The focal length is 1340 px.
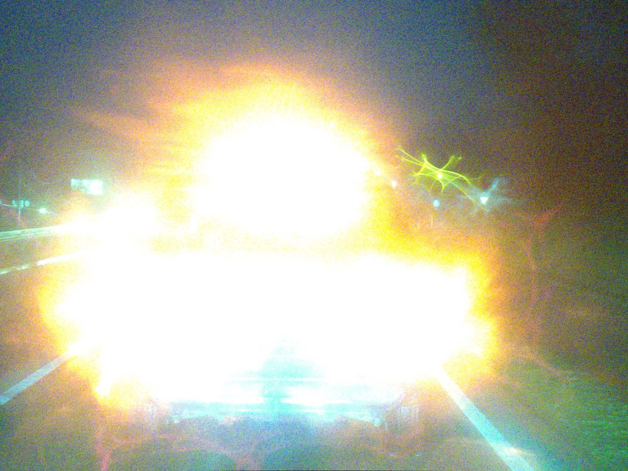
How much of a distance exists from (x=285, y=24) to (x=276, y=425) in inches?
84.0

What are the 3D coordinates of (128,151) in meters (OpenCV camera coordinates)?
(-1.01, -0.46, 7.33)

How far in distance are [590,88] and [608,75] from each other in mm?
669

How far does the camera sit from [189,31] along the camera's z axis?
7261mm

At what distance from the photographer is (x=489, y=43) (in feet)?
144

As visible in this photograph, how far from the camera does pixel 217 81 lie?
717cm

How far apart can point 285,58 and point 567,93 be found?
121 feet

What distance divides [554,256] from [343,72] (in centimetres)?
2938

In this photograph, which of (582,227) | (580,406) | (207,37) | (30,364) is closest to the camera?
(207,37)

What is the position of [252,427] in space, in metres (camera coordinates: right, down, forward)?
(-0.33, 1.02, 7.22)

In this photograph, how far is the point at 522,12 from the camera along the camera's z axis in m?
43.6

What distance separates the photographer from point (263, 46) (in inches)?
280

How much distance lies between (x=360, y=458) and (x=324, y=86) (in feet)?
6.84

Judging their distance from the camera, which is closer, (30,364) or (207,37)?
(207,37)

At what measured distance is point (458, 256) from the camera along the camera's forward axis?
7.38 m

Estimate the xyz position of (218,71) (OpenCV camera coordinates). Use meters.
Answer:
(-0.52, -0.88, 7.25)

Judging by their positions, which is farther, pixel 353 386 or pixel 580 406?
pixel 580 406

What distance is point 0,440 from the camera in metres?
8.46

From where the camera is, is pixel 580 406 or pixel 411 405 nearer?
pixel 411 405

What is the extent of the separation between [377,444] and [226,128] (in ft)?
6.13

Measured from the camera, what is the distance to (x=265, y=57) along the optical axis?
7.18 m

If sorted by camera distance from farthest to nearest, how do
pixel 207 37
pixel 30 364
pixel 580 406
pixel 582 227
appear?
pixel 582 227
pixel 30 364
pixel 580 406
pixel 207 37

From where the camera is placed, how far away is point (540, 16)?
142ft
